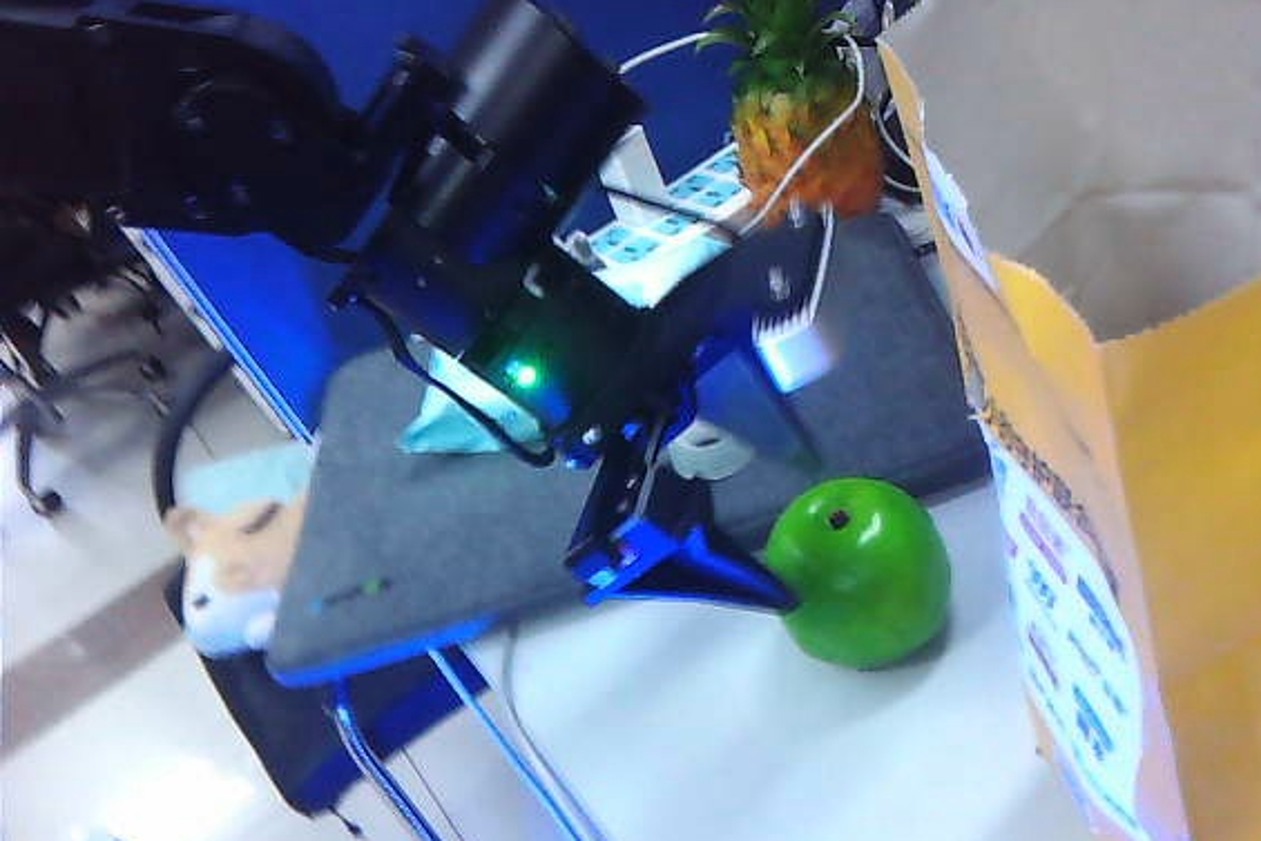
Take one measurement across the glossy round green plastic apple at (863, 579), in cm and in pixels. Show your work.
True span ≈ 8.2 cm
Edge pixels: (832, 479), (889, 662)
Span in the image = √((889 − 832)² + (662 − 479)²) = 192 px
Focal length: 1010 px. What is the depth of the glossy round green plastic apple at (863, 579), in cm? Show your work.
Distance = focal length × true span ÷ span in the image = 1010 × 8.2 ÷ 192 = 43.1 cm
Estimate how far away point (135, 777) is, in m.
1.77
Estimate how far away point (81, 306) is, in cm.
359.3
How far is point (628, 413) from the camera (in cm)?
36.7
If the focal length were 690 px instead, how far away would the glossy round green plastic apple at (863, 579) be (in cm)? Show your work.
Distance = focal length × true span ÷ span in the image = 690 × 8.2 ÷ 192 = 29.5 cm
